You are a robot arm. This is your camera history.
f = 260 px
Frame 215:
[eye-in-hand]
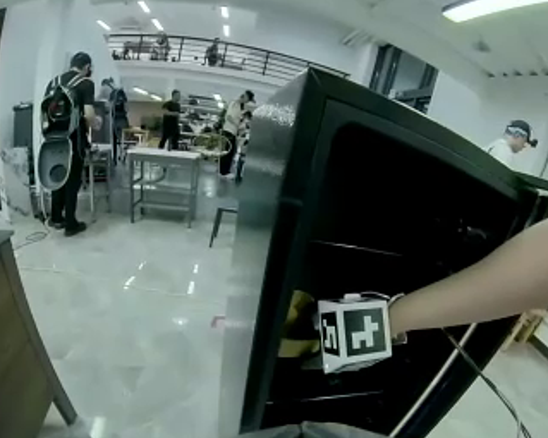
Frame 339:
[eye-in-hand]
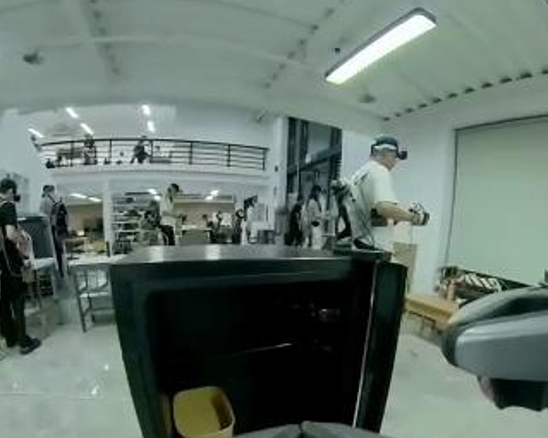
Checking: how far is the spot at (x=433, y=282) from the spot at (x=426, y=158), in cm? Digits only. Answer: 167.5
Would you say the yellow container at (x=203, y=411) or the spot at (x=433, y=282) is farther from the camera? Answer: spot at (x=433, y=282)
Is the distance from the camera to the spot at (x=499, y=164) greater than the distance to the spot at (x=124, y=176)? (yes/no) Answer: no
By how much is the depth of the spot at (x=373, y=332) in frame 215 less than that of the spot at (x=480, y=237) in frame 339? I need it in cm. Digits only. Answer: 235.3
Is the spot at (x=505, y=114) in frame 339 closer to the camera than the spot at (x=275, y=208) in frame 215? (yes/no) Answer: no
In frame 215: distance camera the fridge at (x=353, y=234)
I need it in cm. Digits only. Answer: 37.2
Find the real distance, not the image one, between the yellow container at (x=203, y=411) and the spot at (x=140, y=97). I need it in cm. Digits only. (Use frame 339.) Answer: 368.6
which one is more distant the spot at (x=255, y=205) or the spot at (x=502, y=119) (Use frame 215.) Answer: spot at (x=502, y=119)
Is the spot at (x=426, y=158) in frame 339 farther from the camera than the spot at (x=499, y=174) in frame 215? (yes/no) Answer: yes
